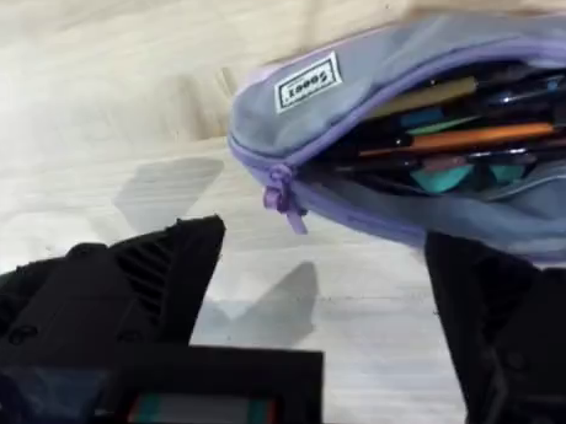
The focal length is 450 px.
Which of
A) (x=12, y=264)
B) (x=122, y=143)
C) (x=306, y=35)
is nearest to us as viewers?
(x=306, y=35)

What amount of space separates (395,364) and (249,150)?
23.7 centimetres

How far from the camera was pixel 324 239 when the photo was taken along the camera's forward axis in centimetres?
33.4

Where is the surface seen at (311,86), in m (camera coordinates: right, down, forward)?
(0.014, -0.062, 0.221)

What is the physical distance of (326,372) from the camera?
392 mm

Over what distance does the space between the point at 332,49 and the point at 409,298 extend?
0.196 metres

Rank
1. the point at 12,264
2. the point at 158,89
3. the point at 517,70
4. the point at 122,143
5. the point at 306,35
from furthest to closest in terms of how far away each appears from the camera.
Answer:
the point at 12,264 > the point at 122,143 > the point at 158,89 > the point at 306,35 > the point at 517,70

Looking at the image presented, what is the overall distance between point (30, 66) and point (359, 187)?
0.264m

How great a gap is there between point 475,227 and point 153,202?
0.244m

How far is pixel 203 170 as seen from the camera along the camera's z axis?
33.7 centimetres

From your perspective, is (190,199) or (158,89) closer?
(158,89)

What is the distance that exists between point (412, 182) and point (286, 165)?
0.235 ft

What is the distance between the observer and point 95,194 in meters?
0.375

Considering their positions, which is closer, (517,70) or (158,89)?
(517,70)

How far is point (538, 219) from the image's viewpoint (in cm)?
21.9

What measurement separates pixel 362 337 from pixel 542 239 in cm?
18.3

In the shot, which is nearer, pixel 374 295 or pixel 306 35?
pixel 306 35

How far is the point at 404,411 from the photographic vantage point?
38.7 centimetres

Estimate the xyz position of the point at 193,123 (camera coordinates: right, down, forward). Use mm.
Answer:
(-62, -63, 322)

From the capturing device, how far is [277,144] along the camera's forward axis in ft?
0.711

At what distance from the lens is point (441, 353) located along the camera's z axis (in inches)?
13.79

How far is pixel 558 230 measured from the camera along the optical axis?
21.6 centimetres

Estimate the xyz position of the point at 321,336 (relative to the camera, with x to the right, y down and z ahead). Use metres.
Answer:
(0.033, 0.103, 0.375)
